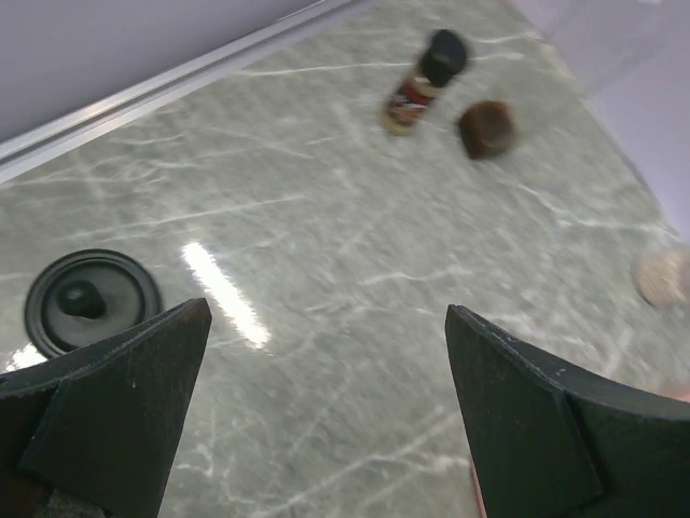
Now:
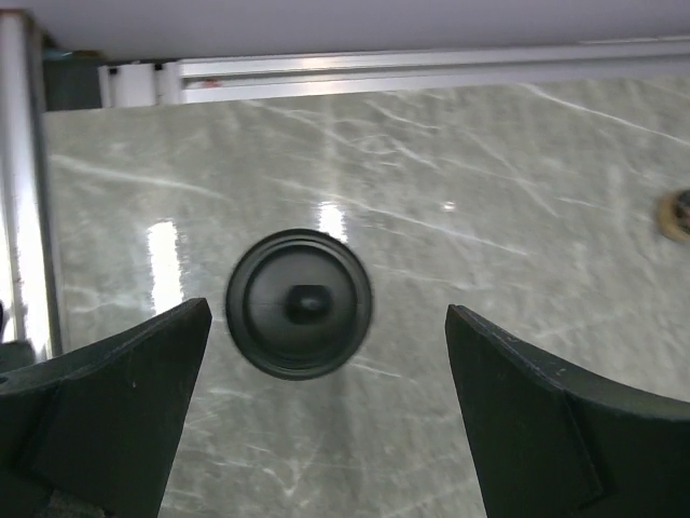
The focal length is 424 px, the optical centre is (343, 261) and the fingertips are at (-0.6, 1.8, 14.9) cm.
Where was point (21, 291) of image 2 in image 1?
out of view
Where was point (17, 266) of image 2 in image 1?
out of view
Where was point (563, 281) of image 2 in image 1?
[339, 202]
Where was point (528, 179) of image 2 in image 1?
[275, 140]
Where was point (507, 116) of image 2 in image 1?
[233, 101]
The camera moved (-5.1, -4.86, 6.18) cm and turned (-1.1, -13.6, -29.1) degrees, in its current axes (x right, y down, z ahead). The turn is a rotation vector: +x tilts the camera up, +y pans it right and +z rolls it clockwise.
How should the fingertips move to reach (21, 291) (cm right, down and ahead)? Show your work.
Same point in image 1: out of view, so can't triangulate
Estimated depth ≈ 24.8 cm
Right of the camera ≈ -19.2 cm
Down from the camera ≈ 1.8 cm
Offset = (right, down, depth) - fingertips = (-19.2, 1.8, 24.8) - (-0.6, 1.8, 14.9) = (-18.6, 0.0, 9.9) cm
Is that point where the fingertips would close? no
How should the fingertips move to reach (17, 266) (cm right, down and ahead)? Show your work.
Same point in image 1: out of view, so can't triangulate
Estimated depth ≈ 24.9 cm
Right of the camera ≈ -19.4 cm
Down from the camera ≈ 0.3 cm
Offset = (right, down, depth) - fingertips = (-19.4, 0.3, 24.9) - (-0.6, 1.8, 14.9) = (-18.8, -1.5, 10.0) cm
Is that point where the fingertips would close? no
